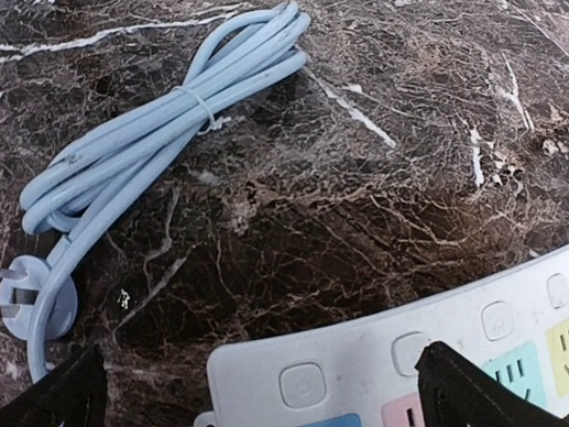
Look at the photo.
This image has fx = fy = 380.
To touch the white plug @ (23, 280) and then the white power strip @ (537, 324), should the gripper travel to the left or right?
right

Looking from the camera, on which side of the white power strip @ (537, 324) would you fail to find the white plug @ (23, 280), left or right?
right

